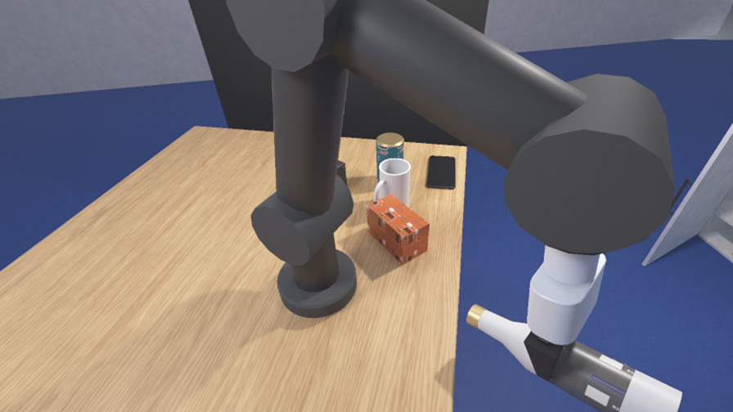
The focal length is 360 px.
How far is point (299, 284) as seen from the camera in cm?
60.3

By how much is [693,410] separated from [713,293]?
578 millimetres

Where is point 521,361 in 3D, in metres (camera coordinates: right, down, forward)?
(0.197, 0.198, 0.452)

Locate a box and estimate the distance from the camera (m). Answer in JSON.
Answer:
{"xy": [397, 228], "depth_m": 0.659}

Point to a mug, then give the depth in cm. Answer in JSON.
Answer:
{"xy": [394, 181], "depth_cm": 75.3}

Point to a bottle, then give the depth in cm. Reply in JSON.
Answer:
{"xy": [584, 371], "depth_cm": 40.0}

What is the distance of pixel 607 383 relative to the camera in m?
0.385

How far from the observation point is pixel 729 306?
1379mm

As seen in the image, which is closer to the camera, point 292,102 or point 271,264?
point 292,102

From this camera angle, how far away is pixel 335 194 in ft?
1.736

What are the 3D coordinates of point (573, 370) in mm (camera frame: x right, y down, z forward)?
(236, 188, 405)

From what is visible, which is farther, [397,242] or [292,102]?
[397,242]

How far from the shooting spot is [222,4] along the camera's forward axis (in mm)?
1122

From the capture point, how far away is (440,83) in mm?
283

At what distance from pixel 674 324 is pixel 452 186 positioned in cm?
116.1

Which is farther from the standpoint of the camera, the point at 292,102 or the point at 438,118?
the point at 292,102

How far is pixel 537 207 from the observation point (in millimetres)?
284

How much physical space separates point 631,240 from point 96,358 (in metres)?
0.725

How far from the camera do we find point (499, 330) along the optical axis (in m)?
0.479

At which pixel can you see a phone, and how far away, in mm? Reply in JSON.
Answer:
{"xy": [441, 172], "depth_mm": 913}

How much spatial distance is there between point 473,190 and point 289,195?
5.661 ft
